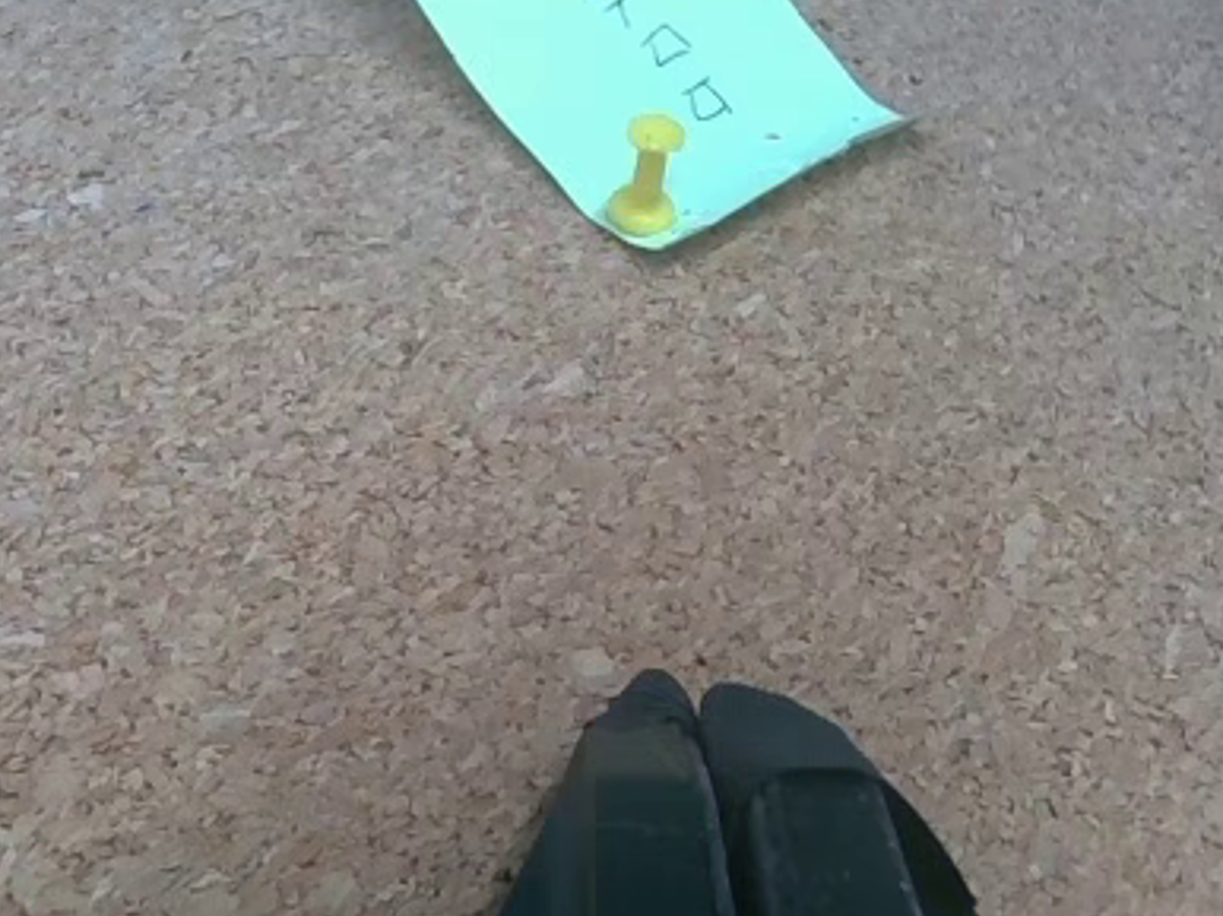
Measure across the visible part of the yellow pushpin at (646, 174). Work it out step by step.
True span ≈ 1.4 cm
Edges: (641, 236), (651, 116)
Span in pixels = √((651 - 641)² + (236 - 116)²) = 120 px
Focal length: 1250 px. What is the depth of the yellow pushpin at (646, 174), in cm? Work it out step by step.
Distance from the camera = focal length × true span / span in pixels = 1250 × 1.4 / 120 = 14.6 cm
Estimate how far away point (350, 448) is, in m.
0.123
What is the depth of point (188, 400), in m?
0.125
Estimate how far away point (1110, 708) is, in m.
0.113
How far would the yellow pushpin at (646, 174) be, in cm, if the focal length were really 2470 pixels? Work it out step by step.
Distance from the camera = focal length × true span / span in pixels = 2470 × 1.4 / 120 = 28.8 cm
